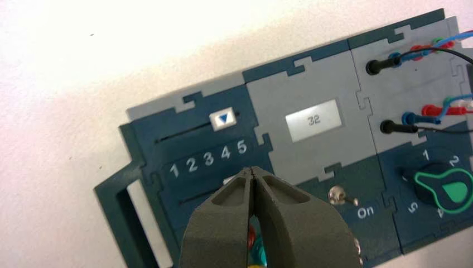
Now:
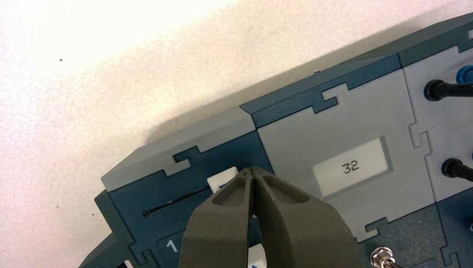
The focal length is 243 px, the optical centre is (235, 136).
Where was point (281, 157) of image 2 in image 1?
[262, 106]
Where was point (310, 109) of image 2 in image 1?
[285, 72]
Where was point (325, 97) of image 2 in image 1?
[296, 65]
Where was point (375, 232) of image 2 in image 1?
[332, 174]
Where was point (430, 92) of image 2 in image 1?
[370, 68]
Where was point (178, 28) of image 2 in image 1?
[188, 19]
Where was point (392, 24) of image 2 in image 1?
[353, 32]
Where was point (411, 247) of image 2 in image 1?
[360, 189]
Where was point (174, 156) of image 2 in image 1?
[183, 98]
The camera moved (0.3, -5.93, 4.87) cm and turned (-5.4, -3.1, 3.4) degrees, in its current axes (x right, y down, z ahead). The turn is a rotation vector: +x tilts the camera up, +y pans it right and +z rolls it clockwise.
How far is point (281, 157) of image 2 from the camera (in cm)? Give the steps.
In image 1: (262, 106)
Lens distortion: small
Corrected for the turn = (262, 106) rotated by (5.4, 3.1, -3.4) degrees = (273, 80)
Shift in y = 80 - 157 = -77 px
Pixels from centre = 80 - 136 = -56 px
Depth = (focal length × move down - pixels from centre × move ahead) / shift = (243 × (-5.93) - (-56) × 4.87) / (-77) = (-1440.99 - (-272.72)) / (-77) = -1168.27 / (-77) = 15.2 cm
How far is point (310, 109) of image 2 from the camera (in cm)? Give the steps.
In image 1: (285, 72)
Lens distortion: small
Corrected for the turn = (285, 72) rotated by (5.4, 3.1, -3.4) degrees = (296, 42)
Shift in y = 42 - 109 = -67 px
Pixels from centre = 42 - 136 = -94 px
Depth = (focal length × move down - pixels from centre × move ahead) / shift = (243 × (-5.93) - (-94) × 4.87) / (-67) = (-1440.99 - (-457.78)) / (-67) = -983.21 / (-67) = 14.7 cm
